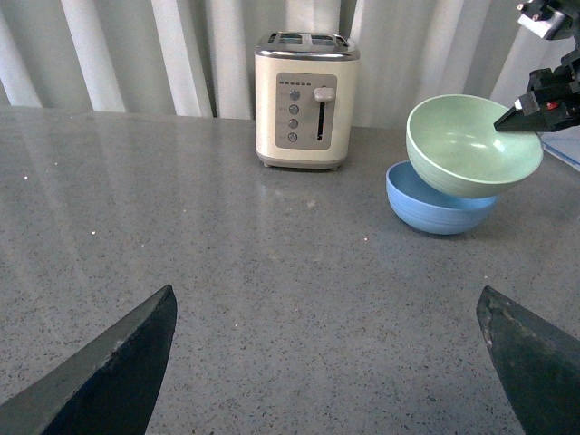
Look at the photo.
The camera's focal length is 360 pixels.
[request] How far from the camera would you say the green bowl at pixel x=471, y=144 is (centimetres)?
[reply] 45.2 cm.
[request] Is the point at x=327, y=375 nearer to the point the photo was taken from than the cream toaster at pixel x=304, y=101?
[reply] Yes.
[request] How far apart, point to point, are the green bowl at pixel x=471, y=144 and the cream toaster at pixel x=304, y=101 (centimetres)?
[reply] 23.0 cm.
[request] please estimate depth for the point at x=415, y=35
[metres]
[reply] 0.685 m.
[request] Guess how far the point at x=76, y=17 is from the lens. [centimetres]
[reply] 70.2 cm.
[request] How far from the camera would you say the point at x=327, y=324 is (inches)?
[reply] 12.8 in.
